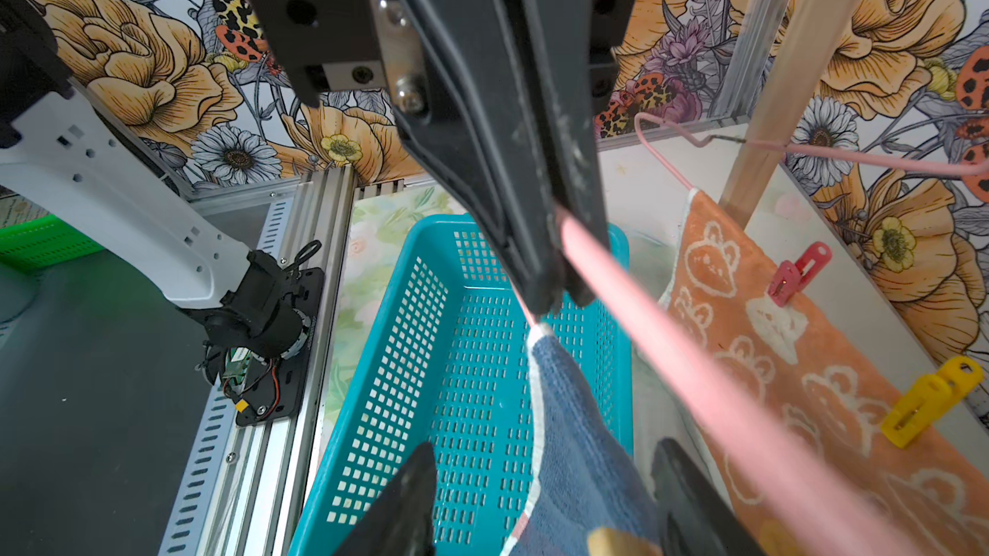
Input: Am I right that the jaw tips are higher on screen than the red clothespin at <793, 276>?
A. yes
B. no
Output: B
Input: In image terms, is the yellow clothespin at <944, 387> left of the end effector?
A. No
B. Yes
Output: A
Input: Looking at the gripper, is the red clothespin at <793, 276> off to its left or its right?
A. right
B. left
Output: A
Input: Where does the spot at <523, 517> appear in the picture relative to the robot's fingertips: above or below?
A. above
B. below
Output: B
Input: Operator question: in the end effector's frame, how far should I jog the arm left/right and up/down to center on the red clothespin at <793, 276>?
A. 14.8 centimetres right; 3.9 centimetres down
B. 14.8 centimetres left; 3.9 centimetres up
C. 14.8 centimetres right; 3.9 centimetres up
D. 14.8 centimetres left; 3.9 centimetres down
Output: A
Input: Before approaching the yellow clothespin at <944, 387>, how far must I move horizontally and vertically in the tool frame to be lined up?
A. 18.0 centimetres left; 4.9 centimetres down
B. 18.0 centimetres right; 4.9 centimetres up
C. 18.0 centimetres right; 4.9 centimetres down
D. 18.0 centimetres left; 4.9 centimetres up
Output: C
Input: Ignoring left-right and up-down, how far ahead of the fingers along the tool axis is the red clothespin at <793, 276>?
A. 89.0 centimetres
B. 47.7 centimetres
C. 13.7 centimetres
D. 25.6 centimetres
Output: C
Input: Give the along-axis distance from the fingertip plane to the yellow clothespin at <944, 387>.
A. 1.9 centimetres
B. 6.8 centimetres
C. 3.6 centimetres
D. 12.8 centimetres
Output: B
